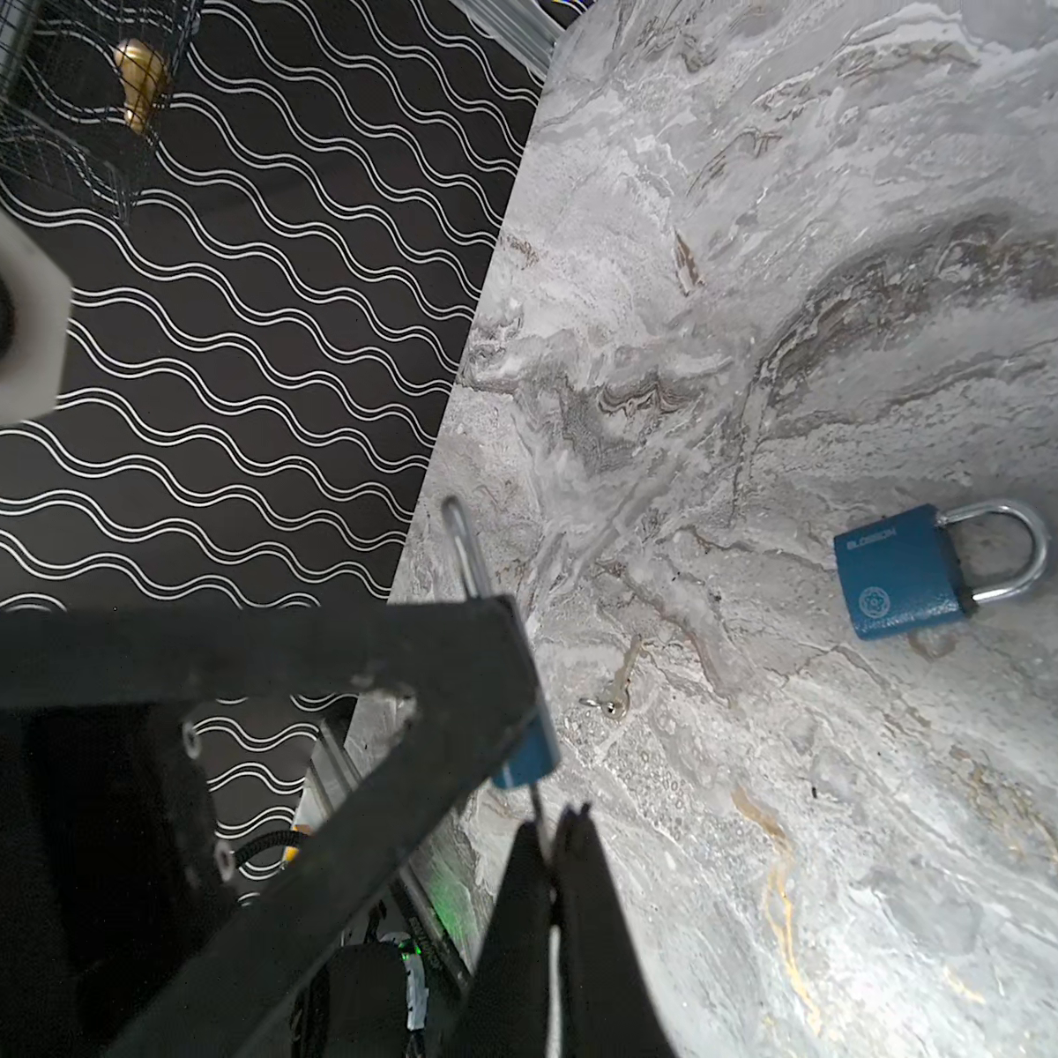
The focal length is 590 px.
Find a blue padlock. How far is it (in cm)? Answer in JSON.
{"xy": [898, 567], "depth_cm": 20.1}
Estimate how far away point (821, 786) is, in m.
0.218
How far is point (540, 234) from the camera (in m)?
0.522
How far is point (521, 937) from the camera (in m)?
0.069
